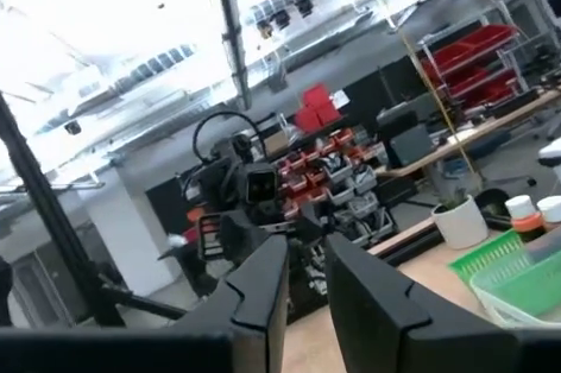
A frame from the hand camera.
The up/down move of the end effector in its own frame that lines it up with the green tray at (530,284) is 7.4 inches down.
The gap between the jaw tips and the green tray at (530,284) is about 16.2 inches.
